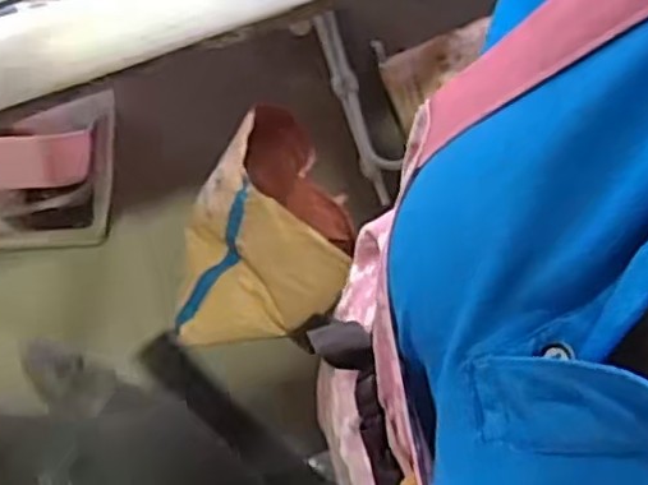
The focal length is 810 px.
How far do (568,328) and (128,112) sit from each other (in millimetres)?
1371

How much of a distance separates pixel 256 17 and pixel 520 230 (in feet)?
1.742

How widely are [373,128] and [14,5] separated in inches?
39.80

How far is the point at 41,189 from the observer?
1508 mm

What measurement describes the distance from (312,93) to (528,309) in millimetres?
1427

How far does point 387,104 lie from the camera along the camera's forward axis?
1.641m

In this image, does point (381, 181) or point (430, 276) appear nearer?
point (430, 276)

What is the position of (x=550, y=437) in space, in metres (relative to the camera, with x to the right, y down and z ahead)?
(0.065, 0.056, 0.232)

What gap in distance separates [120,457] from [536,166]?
191 millimetres

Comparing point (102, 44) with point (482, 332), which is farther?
point (102, 44)

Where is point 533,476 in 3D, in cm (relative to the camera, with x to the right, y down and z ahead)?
(6.1, 6.9, 23.7)

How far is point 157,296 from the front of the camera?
1.932 metres

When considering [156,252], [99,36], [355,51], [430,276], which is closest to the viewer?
[430,276]

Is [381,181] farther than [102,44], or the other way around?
[381,181]

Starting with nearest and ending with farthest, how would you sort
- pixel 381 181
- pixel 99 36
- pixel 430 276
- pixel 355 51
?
pixel 430 276, pixel 99 36, pixel 381 181, pixel 355 51

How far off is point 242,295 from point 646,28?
126.9cm

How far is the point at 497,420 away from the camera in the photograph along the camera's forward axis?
0.811ft

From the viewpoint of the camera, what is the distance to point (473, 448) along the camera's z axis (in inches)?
10.09

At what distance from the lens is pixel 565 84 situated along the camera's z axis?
255 millimetres

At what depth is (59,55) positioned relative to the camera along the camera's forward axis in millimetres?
696

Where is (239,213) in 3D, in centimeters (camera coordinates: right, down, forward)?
(-13.4, -4.6, 129.4)

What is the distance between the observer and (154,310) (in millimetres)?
1938

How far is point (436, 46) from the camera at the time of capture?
155.5 centimetres
